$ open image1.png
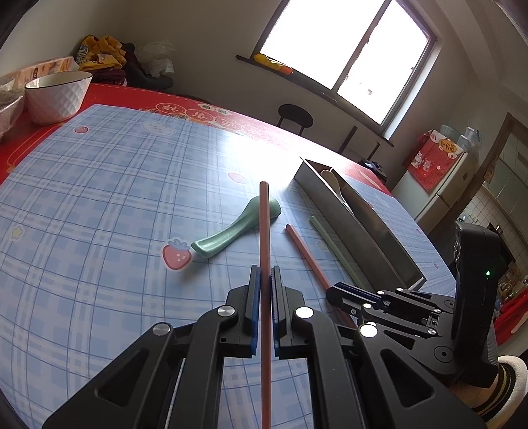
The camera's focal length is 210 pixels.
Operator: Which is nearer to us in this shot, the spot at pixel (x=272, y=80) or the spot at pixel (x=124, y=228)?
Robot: The spot at pixel (x=124, y=228).
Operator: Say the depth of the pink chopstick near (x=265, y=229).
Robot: 14.0 cm.
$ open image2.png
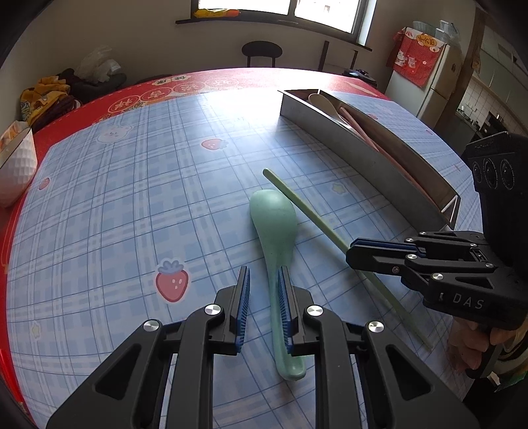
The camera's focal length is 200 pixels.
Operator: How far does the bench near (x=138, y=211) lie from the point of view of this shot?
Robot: 15.6 cm.
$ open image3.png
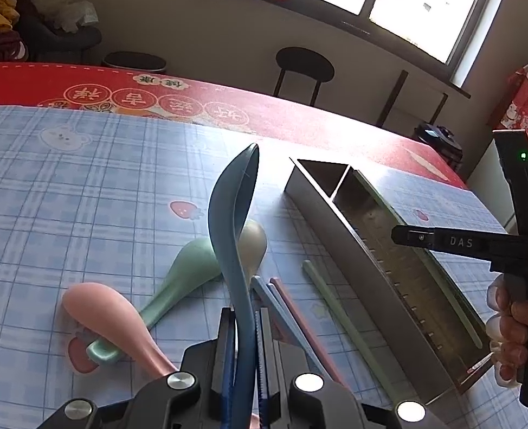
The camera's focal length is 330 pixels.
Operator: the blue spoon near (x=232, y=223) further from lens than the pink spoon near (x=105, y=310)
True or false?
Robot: False.
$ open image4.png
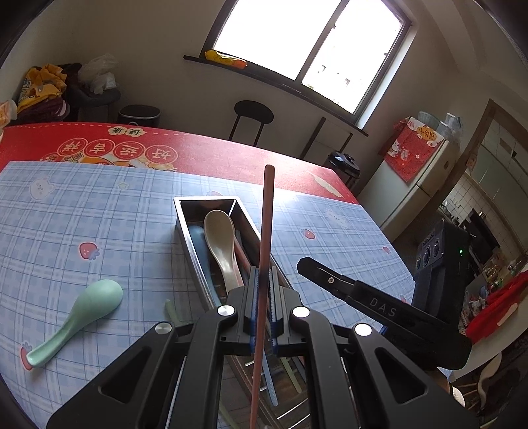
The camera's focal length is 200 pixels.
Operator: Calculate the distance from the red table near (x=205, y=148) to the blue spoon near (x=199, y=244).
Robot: 30.8 cm.
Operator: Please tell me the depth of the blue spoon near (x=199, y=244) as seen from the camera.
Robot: 23.4 cm.
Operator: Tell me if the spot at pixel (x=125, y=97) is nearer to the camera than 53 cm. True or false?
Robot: False.
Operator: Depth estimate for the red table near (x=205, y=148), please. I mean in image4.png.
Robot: 45.9 cm.
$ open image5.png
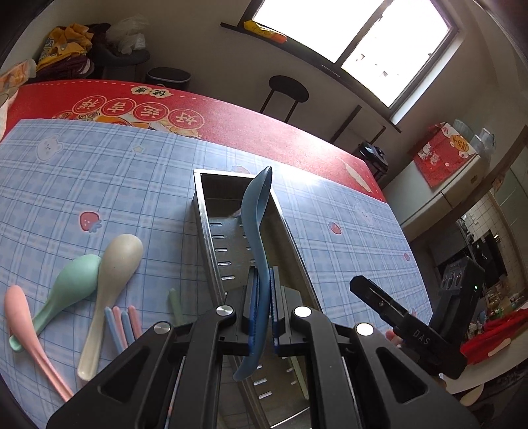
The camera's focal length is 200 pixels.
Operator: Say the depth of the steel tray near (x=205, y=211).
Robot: 18.5 cm.
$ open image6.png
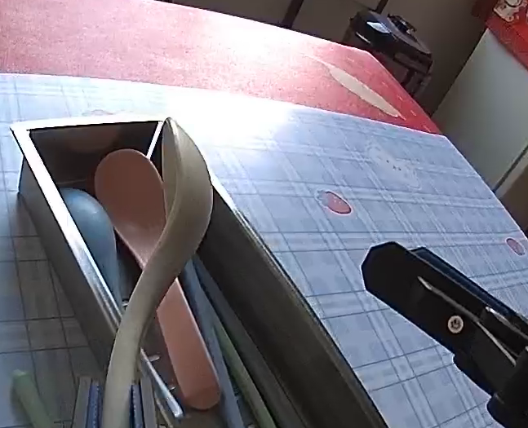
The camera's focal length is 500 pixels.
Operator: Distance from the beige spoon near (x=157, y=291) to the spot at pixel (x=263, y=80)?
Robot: 40.5 cm.
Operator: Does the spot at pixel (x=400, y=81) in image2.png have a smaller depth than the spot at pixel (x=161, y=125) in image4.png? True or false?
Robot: False.
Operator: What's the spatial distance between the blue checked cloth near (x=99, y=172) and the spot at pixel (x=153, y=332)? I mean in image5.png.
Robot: 23.0 cm.
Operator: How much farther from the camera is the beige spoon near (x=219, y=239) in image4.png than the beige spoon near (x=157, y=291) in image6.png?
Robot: 11.3 cm.
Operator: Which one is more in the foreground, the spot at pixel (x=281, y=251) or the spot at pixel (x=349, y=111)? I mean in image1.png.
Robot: The spot at pixel (x=281, y=251).
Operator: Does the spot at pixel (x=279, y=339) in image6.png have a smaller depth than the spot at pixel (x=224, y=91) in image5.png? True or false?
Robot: True.
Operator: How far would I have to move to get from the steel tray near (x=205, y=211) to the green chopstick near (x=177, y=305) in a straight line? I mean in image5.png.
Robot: 9.1 cm.
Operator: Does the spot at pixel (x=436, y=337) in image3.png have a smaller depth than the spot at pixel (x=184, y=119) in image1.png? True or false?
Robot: True.
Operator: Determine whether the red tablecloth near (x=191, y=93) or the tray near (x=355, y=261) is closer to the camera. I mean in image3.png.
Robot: The tray.
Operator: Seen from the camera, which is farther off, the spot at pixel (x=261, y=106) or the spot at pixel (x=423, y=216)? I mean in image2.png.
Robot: The spot at pixel (x=261, y=106).
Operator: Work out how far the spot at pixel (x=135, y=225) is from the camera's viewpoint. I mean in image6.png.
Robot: 25.4 cm.
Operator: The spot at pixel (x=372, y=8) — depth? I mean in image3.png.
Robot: 133.0 cm.
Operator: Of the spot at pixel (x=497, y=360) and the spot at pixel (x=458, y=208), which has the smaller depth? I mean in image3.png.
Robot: The spot at pixel (x=497, y=360).
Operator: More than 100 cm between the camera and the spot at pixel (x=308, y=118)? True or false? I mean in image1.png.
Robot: True.
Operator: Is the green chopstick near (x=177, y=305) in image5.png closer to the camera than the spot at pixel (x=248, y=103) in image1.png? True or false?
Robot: True.
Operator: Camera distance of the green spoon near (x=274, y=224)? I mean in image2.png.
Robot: 14.3 cm.
